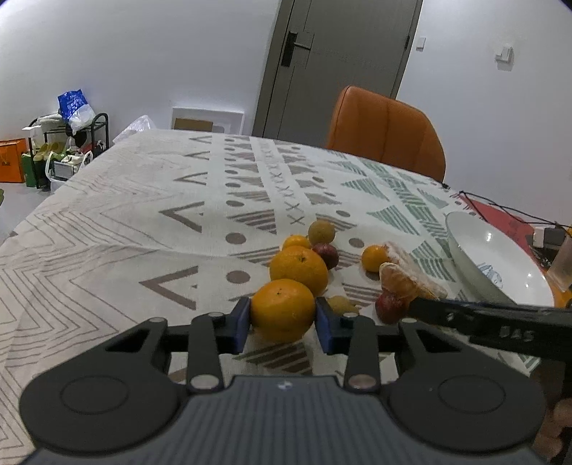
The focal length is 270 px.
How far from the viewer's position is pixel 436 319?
0.158 meters

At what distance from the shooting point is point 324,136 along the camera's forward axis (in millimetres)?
1703

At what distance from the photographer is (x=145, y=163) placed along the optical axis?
0.325 m

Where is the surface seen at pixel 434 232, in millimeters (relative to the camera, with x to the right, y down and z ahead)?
(212, -1, 343)

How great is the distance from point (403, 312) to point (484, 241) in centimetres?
26.5

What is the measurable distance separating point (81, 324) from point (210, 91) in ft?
5.367

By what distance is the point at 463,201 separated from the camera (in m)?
0.491

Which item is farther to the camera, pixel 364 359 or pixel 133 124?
pixel 133 124

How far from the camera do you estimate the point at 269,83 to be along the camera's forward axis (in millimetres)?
1465

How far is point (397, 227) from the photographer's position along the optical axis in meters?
0.328

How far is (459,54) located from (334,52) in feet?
2.501

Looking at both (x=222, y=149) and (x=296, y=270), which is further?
(x=222, y=149)

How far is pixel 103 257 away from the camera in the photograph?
7.03 inches

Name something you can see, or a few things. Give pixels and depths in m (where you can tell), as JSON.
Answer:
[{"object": "patterned tablecloth", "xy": [142, 214], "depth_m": 0.231}, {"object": "yellow-green fruit", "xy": [321, 233], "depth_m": 0.250}, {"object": "glass", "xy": [567, 265]}, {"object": "dark red fruit", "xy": [326, 255]}]

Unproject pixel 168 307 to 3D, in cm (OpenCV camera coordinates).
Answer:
(-7.9, 5.0, 16.3)

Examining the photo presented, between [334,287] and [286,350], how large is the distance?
0.077 metres

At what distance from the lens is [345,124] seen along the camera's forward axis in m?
0.696

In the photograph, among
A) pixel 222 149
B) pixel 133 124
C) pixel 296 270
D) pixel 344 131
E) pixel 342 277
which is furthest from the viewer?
pixel 133 124
